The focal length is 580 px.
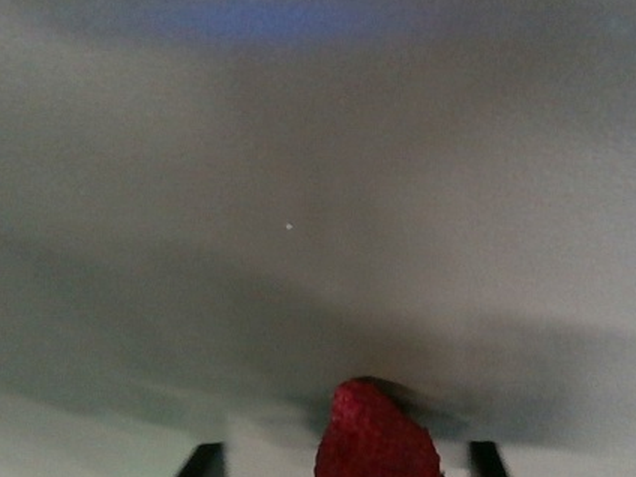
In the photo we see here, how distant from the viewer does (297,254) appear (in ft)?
0.418

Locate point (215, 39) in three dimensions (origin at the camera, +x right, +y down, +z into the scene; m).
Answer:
(-0.017, -0.034, 0.103)

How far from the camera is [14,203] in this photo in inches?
5.32

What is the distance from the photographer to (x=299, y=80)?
0.104 m

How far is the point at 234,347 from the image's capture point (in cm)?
14.9

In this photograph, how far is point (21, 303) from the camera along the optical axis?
0.155 metres

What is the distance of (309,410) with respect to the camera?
16.0cm

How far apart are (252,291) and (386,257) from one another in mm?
34

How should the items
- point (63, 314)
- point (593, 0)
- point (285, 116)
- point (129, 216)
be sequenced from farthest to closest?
point (63, 314)
point (129, 216)
point (285, 116)
point (593, 0)

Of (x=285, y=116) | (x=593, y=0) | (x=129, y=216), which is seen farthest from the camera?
(x=129, y=216)

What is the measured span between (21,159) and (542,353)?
12.1 cm

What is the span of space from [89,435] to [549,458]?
0.455 feet

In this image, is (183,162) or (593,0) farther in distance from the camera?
(183,162)

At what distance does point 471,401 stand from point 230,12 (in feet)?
0.348

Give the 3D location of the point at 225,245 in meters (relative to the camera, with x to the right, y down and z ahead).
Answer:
(-0.020, 0.002, 0.130)

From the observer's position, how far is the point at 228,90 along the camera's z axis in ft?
0.356

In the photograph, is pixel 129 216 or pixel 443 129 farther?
pixel 129 216

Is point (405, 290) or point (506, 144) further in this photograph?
point (405, 290)

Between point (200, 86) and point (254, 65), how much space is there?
0.038ft

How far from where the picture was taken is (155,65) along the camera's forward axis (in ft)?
0.357

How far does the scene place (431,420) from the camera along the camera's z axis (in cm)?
15.3

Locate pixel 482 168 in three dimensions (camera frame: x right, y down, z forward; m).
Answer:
(0.031, -0.013, 0.107)

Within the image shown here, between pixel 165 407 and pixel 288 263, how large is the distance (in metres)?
0.070
